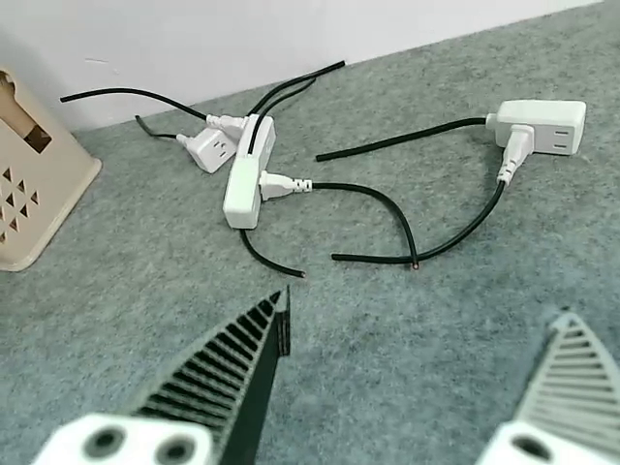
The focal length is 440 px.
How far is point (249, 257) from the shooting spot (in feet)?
1.023

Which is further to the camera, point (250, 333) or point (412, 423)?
point (412, 423)

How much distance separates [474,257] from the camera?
0.828 feet

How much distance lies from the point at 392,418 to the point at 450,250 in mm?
102

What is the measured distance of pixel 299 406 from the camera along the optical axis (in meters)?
0.232

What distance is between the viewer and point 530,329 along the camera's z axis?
0.712 ft

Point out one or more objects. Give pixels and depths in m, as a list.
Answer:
- white strip [247,172]: 0.316 m
- block [542,127]: 0.266 m

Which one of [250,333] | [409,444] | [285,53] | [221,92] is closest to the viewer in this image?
[250,333]

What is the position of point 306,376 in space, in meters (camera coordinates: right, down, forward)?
(-0.001, 0.079, 0.241)

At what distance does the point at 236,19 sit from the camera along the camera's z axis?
40.9 cm

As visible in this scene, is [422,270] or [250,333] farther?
[422,270]

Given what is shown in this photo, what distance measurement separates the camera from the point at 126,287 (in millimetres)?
334

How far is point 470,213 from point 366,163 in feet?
0.301

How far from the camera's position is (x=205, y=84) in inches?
18.43

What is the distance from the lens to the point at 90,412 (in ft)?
0.900

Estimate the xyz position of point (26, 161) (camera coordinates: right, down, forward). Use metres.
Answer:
(-0.252, -0.064, 0.392)

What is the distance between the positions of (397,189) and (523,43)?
179mm

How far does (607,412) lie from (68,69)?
53.8cm
